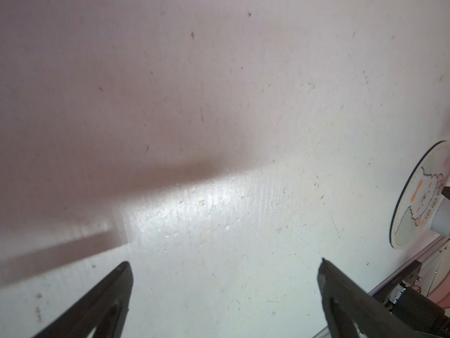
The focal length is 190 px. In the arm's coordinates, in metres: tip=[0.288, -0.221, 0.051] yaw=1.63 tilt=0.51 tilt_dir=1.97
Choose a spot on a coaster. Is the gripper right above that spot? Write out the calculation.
Coaster: at (420, 197)
Where the gripper would land: (196, 231)
Error right in the image: about 0.378 m
Error up in the image: about -0.061 m (measured in the arm's xy plane; from this camera angle, the point appears above the landing spot)
Image right, in the arm's axes = (cos(yaw), sin(yaw)) = (cos(1.63), sin(1.63)) = (-0.059, 0.998)
Image up, in the arm's axes = (-sin(yaw), cos(yaw)) = (-0.998, -0.059)
Move = error right * image right + error up * image up = 0.378 * (-0.059, 0.998) + (-0.061) * (-0.998, -0.059) = (0.039, 0.381) m
Goal = tip + move = (0.288, -0.221) + (0.039, 0.381) = (0.327, 0.160) m
Distance to move = sqrt(0.039^2 + 0.381^2) = 0.383 m
Lined up (within 0.02 m)? 0.383 >= 0.02, so no
